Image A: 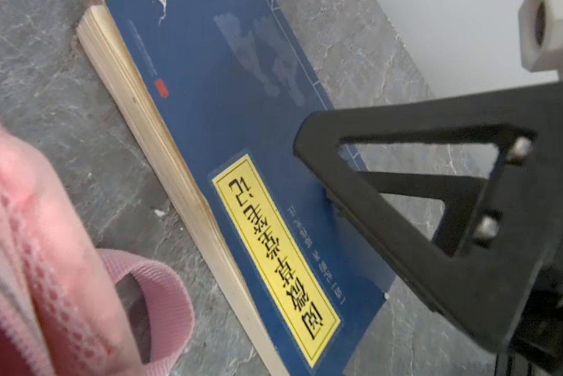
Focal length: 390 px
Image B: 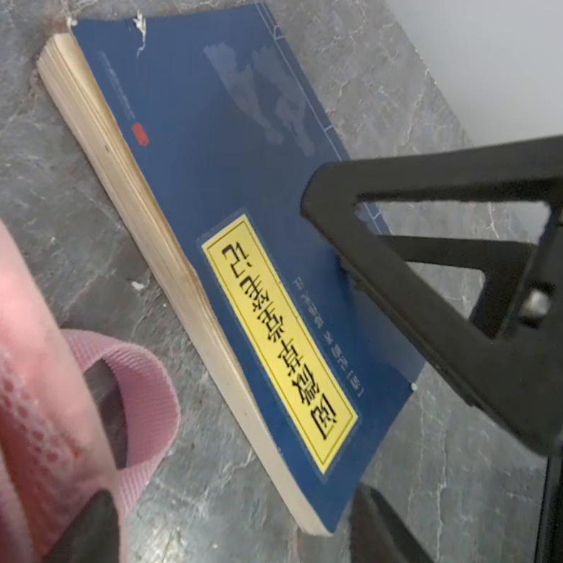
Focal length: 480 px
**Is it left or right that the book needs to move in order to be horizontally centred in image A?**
right

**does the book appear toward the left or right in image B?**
left

